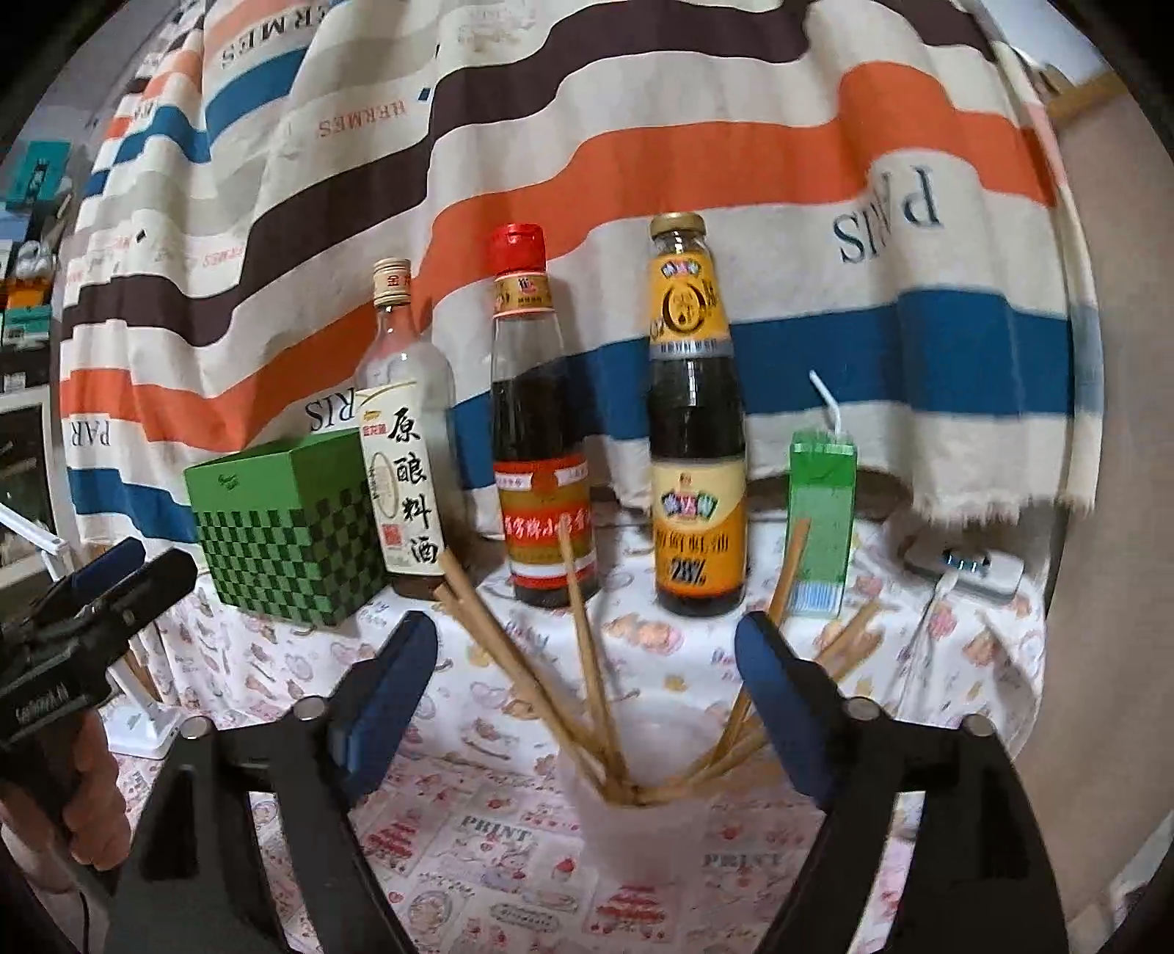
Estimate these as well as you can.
- I need the actual distance from the yellow-labelled sauce bottle at (692, 440) to the striped cloth at (660, 145), not the on-screen one.
- 0.193 m
- I need the actual distance from the green drink carton at (823, 520) to the red-capped bottle at (536, 440), not the on-screen one.
- 0.179 m
- Estimate the yellow-labelled sauce bottle at (692, 440)'s real width, not how big it looks in the image.
- 0.056 m
- How wide should I open the fingers to get around the red-capped bottle at (536, 440)?
- 0.054 m
